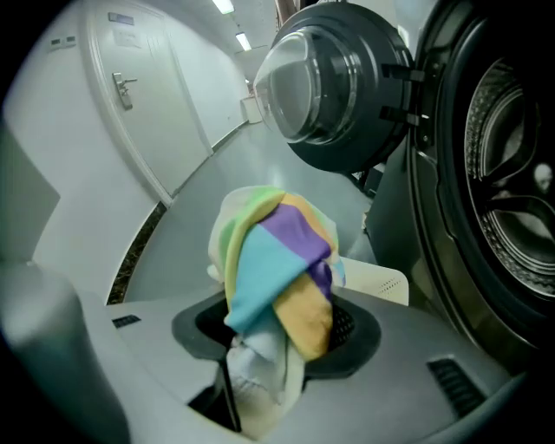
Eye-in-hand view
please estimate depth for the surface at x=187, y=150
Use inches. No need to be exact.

44 inches

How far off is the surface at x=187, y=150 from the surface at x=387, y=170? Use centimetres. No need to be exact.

163 centimetres

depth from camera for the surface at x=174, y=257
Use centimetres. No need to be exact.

55 centimetres

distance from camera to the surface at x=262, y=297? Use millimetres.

63 millimetres

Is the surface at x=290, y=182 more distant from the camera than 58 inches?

no

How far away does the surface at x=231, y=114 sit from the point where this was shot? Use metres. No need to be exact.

2.21 metres

